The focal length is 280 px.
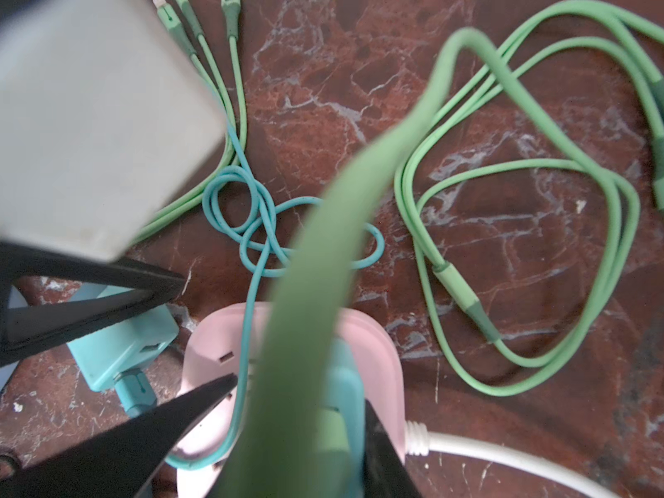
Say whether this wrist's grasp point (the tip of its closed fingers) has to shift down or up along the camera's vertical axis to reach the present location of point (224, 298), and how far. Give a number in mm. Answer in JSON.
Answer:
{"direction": "up", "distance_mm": 25}

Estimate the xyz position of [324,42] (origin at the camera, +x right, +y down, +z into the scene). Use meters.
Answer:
(-0.005, -0.111, 0.161)

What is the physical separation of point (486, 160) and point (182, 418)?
0.560 ft

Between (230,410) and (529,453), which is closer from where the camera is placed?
(230,410)

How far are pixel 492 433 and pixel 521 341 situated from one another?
1.75 inches

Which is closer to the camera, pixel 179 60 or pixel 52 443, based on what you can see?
pixel 179 60

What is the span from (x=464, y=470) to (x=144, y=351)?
0.167 metres

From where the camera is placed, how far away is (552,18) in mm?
157

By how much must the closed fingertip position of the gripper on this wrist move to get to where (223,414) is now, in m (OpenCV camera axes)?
(-0.037, 0.015, 0.022)

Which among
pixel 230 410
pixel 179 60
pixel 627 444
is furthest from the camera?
pixel 627 444

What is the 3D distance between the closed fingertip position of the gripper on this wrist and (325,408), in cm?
2.8

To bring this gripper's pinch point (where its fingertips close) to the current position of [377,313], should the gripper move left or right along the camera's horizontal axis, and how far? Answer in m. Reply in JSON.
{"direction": "right", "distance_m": 0.032}

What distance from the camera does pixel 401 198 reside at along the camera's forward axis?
149 mm

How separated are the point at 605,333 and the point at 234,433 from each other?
178mm

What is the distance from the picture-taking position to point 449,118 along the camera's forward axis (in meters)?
0.155

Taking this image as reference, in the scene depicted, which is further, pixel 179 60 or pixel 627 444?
pixel 627 444

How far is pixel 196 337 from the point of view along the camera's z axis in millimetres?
120

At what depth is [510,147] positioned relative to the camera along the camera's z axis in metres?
0.154

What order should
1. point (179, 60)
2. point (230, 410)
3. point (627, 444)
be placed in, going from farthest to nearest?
1. point (627, 444)
2. point (230, 410)
3. point (179, 60)

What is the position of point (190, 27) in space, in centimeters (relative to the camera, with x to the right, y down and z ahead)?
(-8.4, -12.4, 16.1)

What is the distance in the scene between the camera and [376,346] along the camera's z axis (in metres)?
0.117

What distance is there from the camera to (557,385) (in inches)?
5.74

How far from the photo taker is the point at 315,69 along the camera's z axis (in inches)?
6.31

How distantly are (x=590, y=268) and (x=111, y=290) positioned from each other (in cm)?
23.0

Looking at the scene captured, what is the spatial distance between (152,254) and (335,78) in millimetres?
142

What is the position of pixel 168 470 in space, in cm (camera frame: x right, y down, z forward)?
(-9.1, 11.5, 14.8)

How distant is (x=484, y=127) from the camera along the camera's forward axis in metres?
0.155
